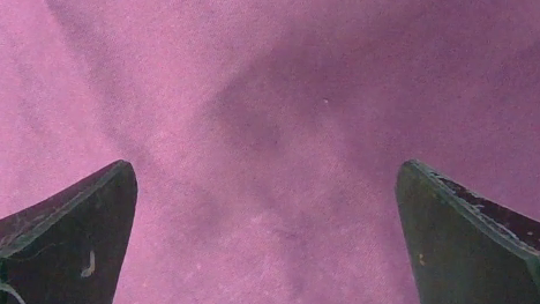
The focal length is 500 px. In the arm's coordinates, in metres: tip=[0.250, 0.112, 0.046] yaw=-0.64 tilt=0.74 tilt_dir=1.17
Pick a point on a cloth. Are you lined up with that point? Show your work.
Cloth: at (264, 10)
Spot straight below the gripper: (289, 140)
Error right in the picture ≈ -0.009 m
Error up in the picture ≈ 0.048 m
Picture right, in the arm's axes = (cos(yaw), sin(yaw)) = (cos(-0.64), sin(-0.64)) = (0.802, -0.597)
Picture up, in the arm's axes = (-sin(yaw), cos(yaw)) = (0.597, 0.802)
Move = error right × picture right + error up × picture up = -0.009 × (0.802, -0.597) + 0.048 × (0.597, 0.802) = (0.021, 0.044) m
Goal = tip + move = (0.250, 0.112) + (0.021, 0.044) = (0.271, 0.156) m
Distance to move = √(0.021² + 0.044²) = 0.049 m
Lined up (within 0.02 m)? 0.049 ≥ 0.02, so no
